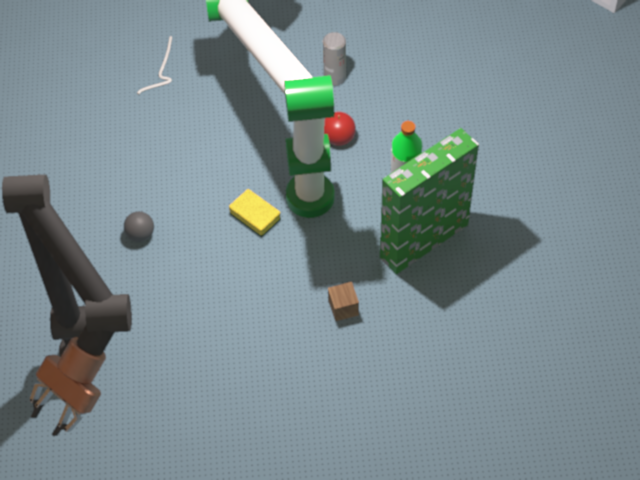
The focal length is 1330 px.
The physical length of the sponge at [254, 212] comes to roughly 0.3 ft.
Along the camera's viewing axis, the box at [427, 200] is 8.8 ft out.
Side to side, the width of the block at [343, 301] is about 0.2 ft.
The can at [334, 57] lies at roughly 10.0 ft from the camera.
